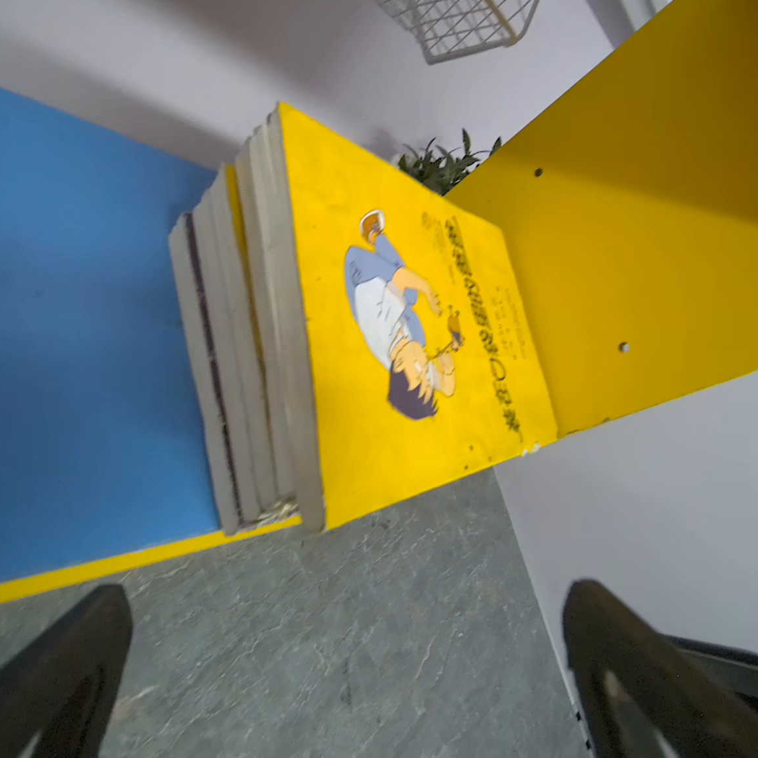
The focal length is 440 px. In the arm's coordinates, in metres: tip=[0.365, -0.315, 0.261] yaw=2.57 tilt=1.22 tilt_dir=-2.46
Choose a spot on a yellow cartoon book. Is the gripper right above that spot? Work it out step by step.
Yellow cartoon book: pixel (415, 341)
Where the gripper would land: (144, 653)
Offset right in the picture ~ 0.065 m
Offset up in the picture ~ 0.113 m
Picture right, in the arm's axes = (cos(yaw), sin(yaw)) = (cos(2.57), sin(2.57)) = (-0.841, 0.541)
Picture up, in the arm's axes = (-sin(yaw), cos(yaw)) = (-0.541, -0.841)
Move = offset right * picture right + offset up * picture up = 0.065 * (-0.841, 0.541) + 0.113 * (-0.541, -0.841) = (-0.116, -0.060) m
Goal = tip + move = (0.365, -0.315) + (-0.116, -0.060) = (0.249, -0.375) m
Length of the move = sqrt((-0.116)**2 + (-0.060)**2) = 0.131 m
Lined up (within 0.02 m)? 0.131 >= 0.02, so no
